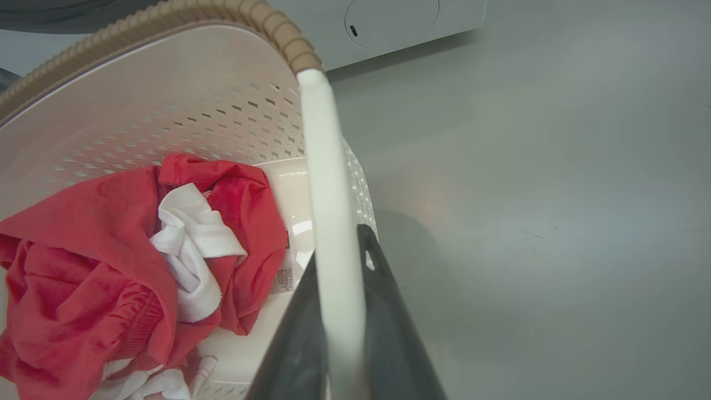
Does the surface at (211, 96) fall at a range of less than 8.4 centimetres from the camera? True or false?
False.

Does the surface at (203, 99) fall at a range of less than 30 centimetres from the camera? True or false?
True.

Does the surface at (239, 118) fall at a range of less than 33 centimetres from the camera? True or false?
True.

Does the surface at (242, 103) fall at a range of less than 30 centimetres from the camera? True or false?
True.

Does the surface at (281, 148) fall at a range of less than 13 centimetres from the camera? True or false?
False.

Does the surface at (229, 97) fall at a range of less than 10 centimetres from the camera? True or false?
False.

